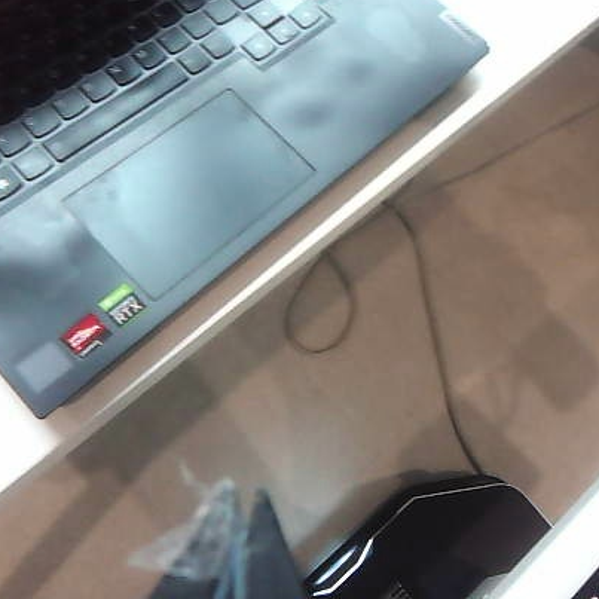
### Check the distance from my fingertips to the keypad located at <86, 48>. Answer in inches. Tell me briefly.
The gap between the jaw tips and the keypad located at <86, 48> is about 14.4 inches.

